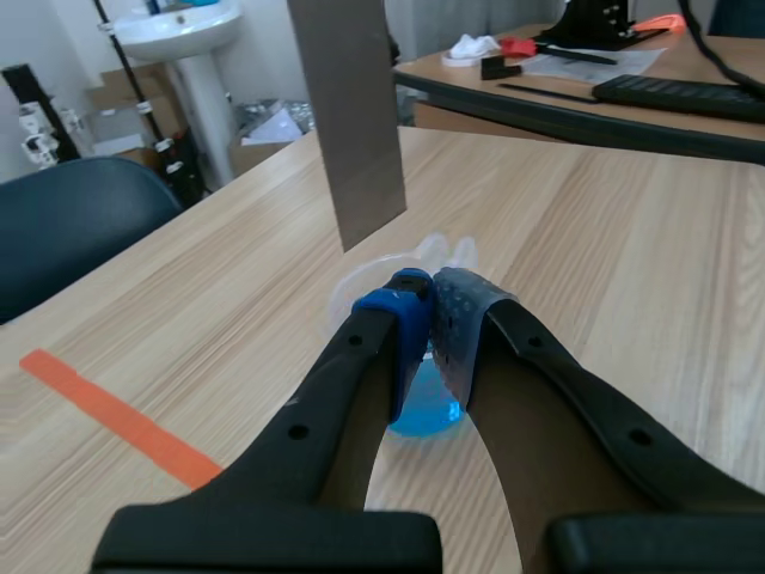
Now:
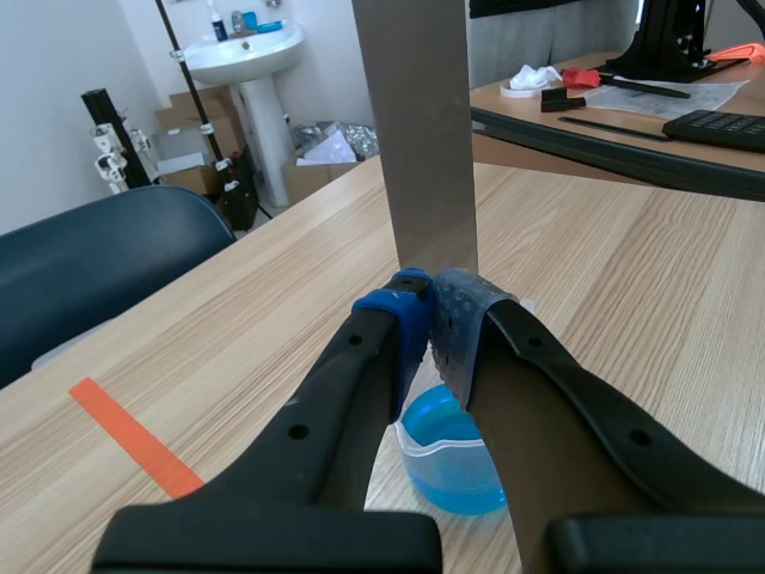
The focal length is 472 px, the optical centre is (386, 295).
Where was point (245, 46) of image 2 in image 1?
[180, 20]
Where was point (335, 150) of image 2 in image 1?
[281, 128]
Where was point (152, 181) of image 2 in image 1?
[88, 164]
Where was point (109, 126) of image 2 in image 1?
[35, 104]
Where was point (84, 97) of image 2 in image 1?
[5, 73]
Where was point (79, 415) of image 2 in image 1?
[32, 384]
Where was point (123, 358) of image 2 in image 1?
[75, 327]
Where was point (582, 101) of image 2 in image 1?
[519, 68]
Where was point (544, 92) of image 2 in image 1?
[483, 61]
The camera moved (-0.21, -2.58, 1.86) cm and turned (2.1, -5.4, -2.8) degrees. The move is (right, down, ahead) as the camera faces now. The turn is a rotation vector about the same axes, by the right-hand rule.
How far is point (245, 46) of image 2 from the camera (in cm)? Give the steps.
Match in image 1: (180, 20)
Lens distortion: small
With the camera's turn undone = (180, 20) rotated by (-2.1, 5.4, 2.8) degrees = (247, 43)
Disparity in y = 43 - 46 = -3 px, too small to triangulate
Depth ≈ 210.6 cm
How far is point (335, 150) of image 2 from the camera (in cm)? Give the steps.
Match in image 1: (281, 128)
Lens distortion: small
With the camera's turn undone = (281, 128) rotated by (-2.1, 5.4, 2.8) degrees = (335, 146)
Disparity in y = 146 - 150 = -4 px, too small to triangulate
Depth ≈ 220.9 cm
